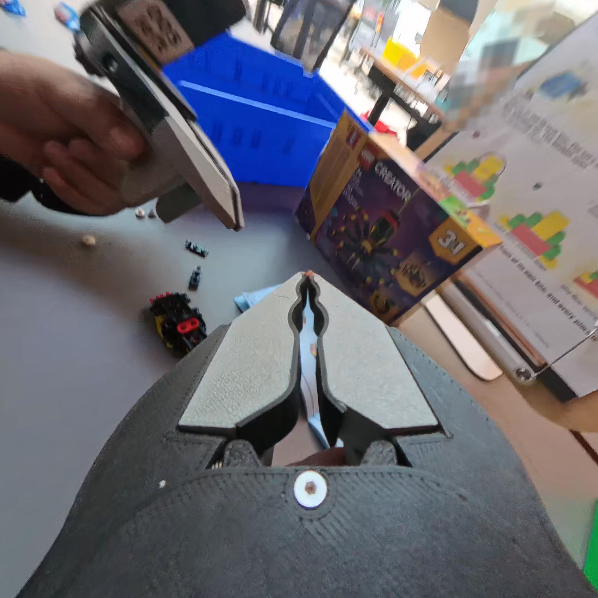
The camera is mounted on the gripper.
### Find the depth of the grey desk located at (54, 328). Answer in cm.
Approximately 19.3 cm.

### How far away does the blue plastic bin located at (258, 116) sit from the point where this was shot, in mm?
Approximately 306 mm.

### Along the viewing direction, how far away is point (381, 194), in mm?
Approximately 265 mm.

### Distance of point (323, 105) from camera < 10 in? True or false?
False.

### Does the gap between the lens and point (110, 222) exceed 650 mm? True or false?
False.

